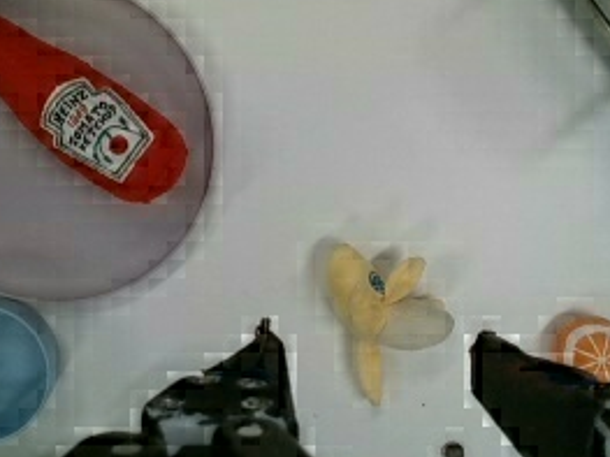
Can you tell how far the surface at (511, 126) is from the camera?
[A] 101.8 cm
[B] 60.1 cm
B
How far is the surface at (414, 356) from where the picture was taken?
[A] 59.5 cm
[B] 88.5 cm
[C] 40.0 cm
A
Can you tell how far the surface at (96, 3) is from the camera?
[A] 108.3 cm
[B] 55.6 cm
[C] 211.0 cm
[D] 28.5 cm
B
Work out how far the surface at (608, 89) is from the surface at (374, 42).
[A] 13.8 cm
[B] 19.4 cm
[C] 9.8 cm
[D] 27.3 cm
B
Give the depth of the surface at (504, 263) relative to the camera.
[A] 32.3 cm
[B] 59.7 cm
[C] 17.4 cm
B
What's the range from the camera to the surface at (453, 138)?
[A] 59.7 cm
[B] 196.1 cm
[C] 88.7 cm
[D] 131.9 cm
A
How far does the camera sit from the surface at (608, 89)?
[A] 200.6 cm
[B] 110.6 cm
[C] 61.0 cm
C
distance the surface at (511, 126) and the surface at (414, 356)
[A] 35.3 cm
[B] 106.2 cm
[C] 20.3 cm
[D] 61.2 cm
C
